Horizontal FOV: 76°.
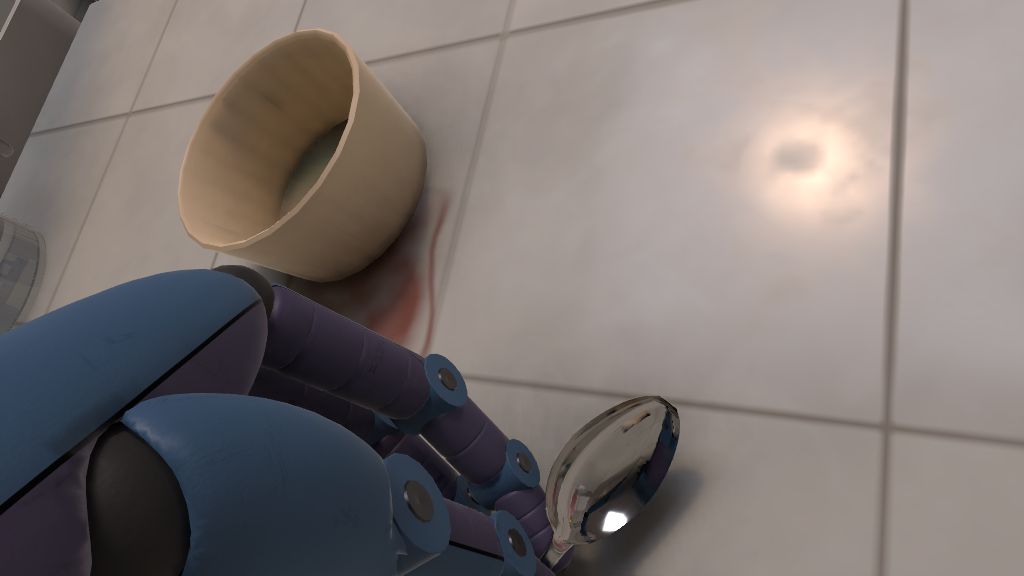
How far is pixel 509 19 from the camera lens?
0.287 metres

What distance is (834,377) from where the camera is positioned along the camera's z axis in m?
0.175

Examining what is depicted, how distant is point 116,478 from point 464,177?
206 mm

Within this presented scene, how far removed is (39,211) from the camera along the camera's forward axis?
0.461 meters

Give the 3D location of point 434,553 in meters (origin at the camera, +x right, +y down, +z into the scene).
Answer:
(-0.014, 0.048, 0.120)

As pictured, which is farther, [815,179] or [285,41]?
[285,41]

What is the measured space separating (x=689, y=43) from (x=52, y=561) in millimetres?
233

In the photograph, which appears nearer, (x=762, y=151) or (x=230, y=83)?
(x=762, y=151)

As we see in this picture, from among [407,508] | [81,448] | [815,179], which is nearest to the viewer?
[81,448]

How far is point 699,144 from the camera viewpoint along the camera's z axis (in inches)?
8.63

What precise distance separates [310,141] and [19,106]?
45.4 centimetres

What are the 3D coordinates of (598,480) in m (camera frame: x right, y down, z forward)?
(0.024, 0.053, 0.179)

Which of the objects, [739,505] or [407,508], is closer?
[407,508]

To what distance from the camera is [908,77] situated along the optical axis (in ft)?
0.632

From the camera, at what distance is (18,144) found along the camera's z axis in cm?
59.6

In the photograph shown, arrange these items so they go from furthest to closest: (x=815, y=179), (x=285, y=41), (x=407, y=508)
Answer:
(x=285, y=41) > (x=815, y=179) > (x=407, y=508)

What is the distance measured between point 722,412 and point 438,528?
96 mm

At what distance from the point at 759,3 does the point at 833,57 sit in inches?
1.43

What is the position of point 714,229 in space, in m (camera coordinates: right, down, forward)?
(0.064, -0.018, 0.206)

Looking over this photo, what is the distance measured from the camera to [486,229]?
0.828ft

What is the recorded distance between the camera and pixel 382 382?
0.151 meters

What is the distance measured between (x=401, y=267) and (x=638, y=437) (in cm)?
12.9

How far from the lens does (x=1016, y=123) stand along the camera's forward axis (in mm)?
174
